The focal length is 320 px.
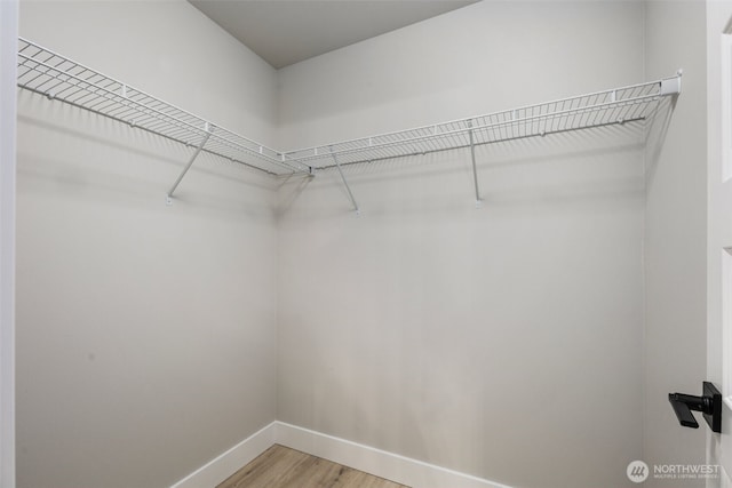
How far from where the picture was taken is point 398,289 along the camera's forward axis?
70.2 inches

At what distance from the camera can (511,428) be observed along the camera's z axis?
1512 millimetres

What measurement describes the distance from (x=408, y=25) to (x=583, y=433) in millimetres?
2189

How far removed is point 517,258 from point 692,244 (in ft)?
2.18

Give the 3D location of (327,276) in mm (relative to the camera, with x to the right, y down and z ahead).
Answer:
(-237, 198, 1989)

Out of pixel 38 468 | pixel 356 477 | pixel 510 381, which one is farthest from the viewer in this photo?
pixel 356 477

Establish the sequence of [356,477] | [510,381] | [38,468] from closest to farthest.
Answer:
1. [38,468]
2. [510,381]
3. [356,477]

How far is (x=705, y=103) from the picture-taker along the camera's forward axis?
786 millimetres

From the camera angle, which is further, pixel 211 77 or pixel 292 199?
pixel 292 199

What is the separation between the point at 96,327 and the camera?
1.27 meters

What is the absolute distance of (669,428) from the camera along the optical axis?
104 cm

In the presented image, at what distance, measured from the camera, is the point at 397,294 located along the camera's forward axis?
5.86 feet

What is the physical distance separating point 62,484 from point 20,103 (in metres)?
1.35

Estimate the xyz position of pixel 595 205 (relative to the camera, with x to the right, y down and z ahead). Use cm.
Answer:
(99, -17, 138)

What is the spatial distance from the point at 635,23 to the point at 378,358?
6.38 ft

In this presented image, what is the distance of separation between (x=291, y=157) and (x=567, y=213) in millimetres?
1578

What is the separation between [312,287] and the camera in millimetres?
2037

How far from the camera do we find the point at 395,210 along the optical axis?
180 centimetres

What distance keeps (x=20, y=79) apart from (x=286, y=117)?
50.7 inches

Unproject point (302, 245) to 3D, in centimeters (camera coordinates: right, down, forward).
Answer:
(-41, 1, 208)

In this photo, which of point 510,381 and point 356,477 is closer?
point 510,381

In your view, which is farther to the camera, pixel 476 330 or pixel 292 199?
pixel 292 199

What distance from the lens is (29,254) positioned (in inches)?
43.1
